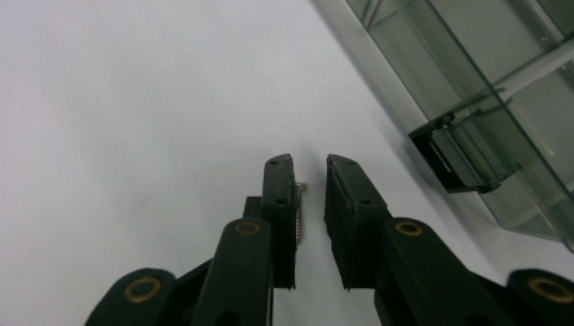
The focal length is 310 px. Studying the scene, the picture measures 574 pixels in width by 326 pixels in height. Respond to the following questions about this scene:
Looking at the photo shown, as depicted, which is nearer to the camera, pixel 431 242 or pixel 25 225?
pixel 431 242

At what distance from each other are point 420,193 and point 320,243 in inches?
1.71

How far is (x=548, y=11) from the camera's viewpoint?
0.394 ft

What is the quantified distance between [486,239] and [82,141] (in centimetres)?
16.6

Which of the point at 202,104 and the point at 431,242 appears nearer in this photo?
the point at 431,242

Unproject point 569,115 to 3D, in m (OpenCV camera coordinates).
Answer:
(0.110, -0.018, 0.120)

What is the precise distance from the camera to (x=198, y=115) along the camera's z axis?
0.12m

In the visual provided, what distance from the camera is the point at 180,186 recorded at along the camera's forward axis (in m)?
0.12

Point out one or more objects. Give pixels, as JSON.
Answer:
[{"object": "small screw", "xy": [298, 212]}]

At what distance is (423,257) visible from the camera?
0.06m

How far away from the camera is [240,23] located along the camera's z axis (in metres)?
0.13

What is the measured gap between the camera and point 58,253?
120 mm

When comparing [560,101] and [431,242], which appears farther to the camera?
[560,101]

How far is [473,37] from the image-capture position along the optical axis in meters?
0.12

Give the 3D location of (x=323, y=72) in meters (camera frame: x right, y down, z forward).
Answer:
(0.015, -0.037, 0.124)

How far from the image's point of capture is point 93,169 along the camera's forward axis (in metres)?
0.12

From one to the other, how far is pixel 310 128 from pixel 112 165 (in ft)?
0.27

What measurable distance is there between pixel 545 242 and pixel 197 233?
13.4cm
